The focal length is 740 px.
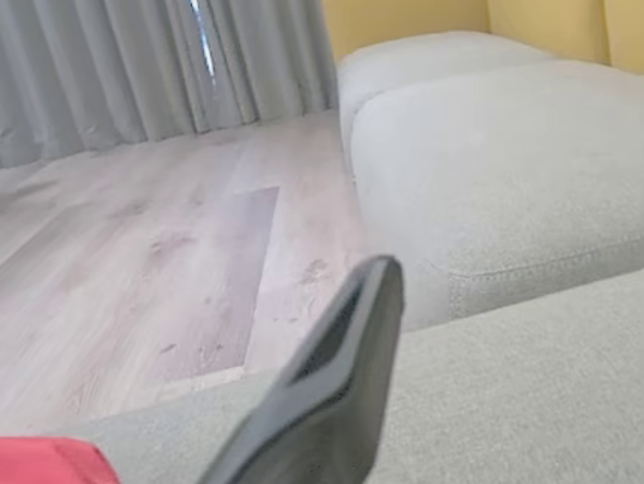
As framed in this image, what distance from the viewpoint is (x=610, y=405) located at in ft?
1.021

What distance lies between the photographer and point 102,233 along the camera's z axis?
2350 millimetres

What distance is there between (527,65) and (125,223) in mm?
1325

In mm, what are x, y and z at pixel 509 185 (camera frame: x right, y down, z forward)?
(187, -58, 730)

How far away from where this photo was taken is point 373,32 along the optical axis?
2.784 m

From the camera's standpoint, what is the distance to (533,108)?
40.50 inches

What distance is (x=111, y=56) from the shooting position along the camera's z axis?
12.029 ft

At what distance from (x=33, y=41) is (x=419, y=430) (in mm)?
3677

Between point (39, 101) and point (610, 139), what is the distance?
11.016ft

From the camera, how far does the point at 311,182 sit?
7.858 ft

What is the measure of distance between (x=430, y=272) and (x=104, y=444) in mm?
318

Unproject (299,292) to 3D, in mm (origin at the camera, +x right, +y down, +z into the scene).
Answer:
(-37, 100, 1567)

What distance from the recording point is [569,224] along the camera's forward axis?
0.633m

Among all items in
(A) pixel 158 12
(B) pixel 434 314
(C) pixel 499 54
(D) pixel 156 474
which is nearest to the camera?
(D) pixel 156 474

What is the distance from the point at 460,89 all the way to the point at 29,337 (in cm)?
100.2

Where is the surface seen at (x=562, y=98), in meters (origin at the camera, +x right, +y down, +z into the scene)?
(0.355, -0.218, 1.059)

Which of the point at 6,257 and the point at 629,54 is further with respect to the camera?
the point at 6,257

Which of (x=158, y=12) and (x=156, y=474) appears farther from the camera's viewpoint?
(x=158, y=12)

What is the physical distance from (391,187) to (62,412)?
0.699 m

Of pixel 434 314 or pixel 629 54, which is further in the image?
pixel 629 54

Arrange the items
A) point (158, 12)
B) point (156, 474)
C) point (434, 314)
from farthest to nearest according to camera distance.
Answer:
point (158, 12) → point (434, 314) → point (156, 474)

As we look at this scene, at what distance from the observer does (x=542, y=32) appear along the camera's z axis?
2028 mm

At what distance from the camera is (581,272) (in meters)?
0.597
